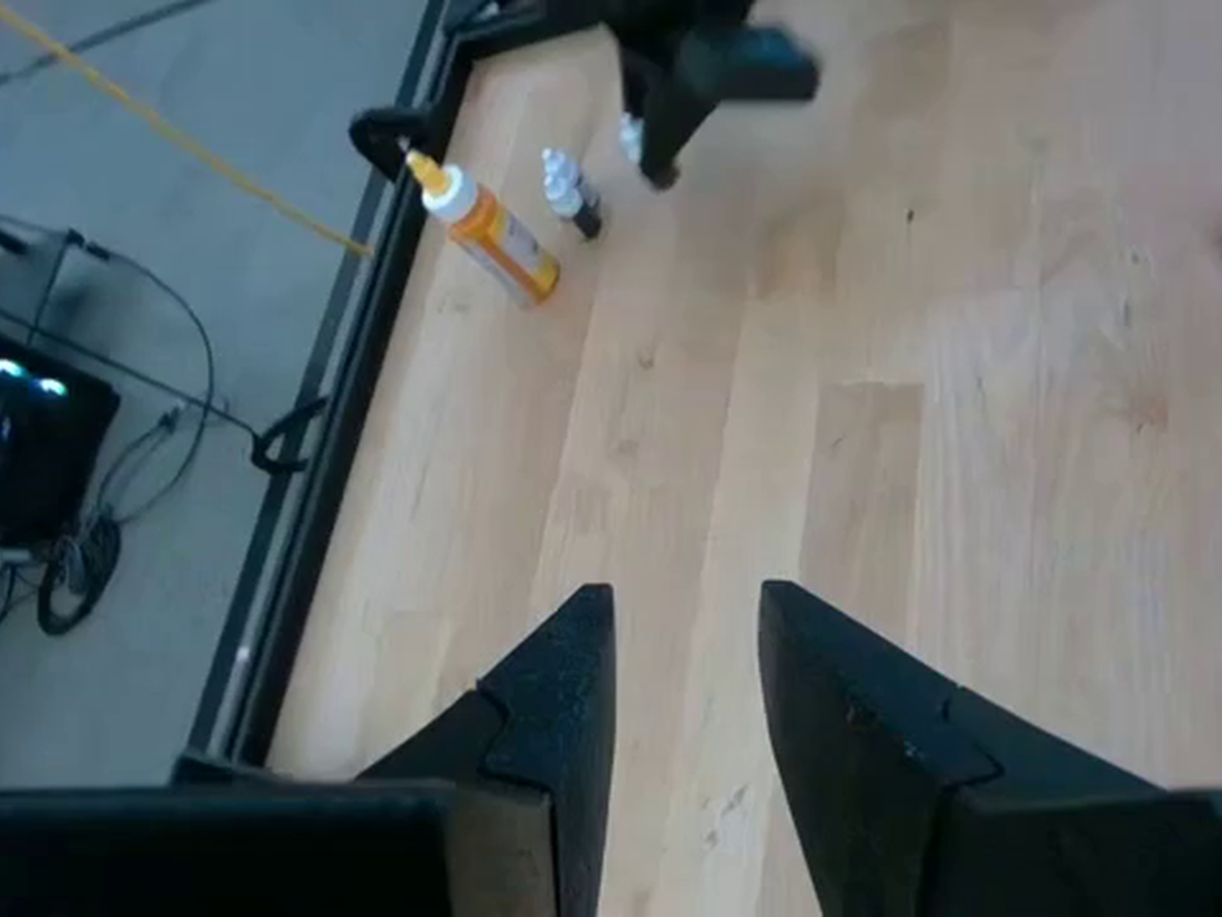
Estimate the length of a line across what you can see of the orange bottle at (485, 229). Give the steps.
Physical size ~ 11.5 cm
Edges: (409, 153), (549, 293)
Apparent size = sqrt((549 - 409)**2 + (293 - 153)**2) = 198 px
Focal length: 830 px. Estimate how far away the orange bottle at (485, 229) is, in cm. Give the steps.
Distance = focal length * physical size / apparent size = 830 * 11.5 / 198 = 48.2 cm
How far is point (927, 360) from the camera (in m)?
0.377
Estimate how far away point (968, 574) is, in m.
0.337
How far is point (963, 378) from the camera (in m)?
0.366
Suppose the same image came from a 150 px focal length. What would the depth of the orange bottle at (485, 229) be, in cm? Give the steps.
Distance = focal length * physical size / apparent size = 150 * 11.5 / 198 = 8.7 cm
